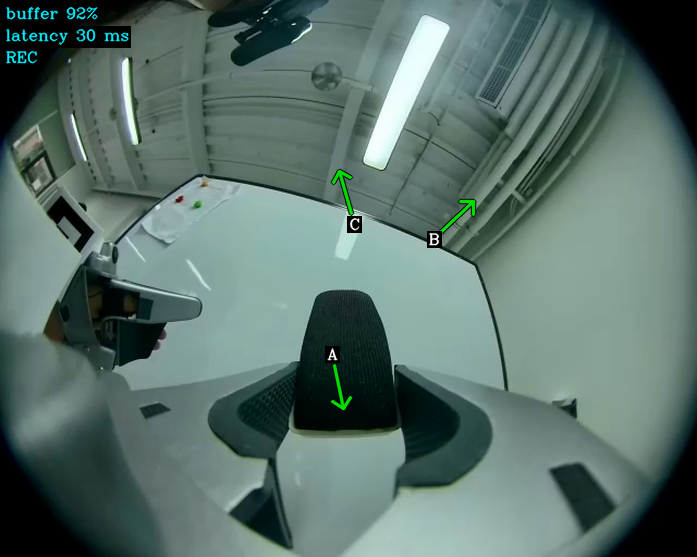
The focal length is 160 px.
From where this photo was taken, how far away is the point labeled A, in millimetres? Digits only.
81

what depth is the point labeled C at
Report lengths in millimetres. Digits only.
1246

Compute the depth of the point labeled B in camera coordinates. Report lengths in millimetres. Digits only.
1065

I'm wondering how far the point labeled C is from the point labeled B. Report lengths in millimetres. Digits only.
1134

